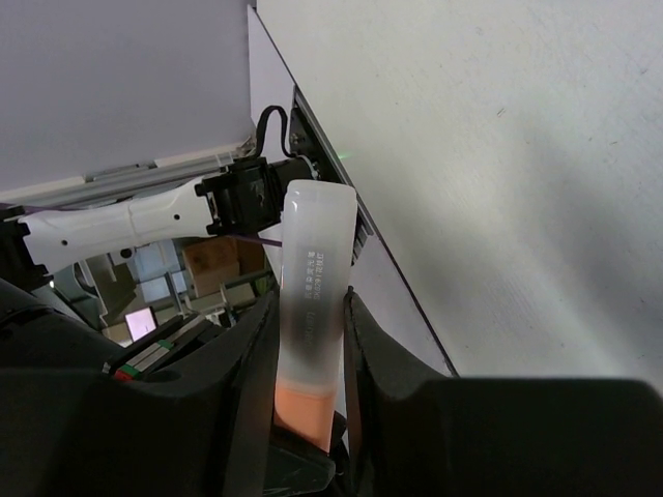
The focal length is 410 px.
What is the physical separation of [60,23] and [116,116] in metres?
0.17

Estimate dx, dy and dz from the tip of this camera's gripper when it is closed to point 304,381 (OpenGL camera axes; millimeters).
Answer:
(-4, -30, -1)

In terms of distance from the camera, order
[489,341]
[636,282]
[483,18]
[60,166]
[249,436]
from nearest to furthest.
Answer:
[249,436]
[636,282]
[483,18]
[489,341]
[60,166]

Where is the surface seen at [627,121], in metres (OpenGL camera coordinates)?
(0.129, 0.058, -0.174)

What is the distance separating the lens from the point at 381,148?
37.5 centimetres

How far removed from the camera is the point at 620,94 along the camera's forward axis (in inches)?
6.85

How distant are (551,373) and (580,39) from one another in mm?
192

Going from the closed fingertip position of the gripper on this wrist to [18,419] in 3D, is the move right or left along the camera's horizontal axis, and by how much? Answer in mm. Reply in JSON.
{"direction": "left", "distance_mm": 18}

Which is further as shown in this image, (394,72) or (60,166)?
(60,166)

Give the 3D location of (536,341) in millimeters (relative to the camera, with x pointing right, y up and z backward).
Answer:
(134, -57, -263)

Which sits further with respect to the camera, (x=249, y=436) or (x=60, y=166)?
(x=60, y=166)

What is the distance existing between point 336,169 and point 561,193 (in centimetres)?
30.2

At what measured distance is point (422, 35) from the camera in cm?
27.8

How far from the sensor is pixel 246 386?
0.262ft

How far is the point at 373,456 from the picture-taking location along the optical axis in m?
0.06

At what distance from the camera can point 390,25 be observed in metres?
0.31

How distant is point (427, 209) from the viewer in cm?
33.6

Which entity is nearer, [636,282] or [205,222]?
[636,282]

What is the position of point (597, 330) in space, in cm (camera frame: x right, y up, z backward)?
(14.4, -4.1, -21.8)

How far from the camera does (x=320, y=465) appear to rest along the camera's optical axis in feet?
0.50

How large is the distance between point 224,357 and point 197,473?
2.6cm

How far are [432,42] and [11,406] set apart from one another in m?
0.30

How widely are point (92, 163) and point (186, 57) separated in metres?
0.27

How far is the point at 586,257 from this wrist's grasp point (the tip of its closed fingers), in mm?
154

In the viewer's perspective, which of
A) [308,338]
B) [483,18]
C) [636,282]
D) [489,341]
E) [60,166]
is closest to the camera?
[308,338]

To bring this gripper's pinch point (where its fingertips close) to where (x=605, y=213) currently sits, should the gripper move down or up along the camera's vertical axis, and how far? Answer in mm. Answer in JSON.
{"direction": "up", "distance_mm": 36}

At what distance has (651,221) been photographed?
0.581ft
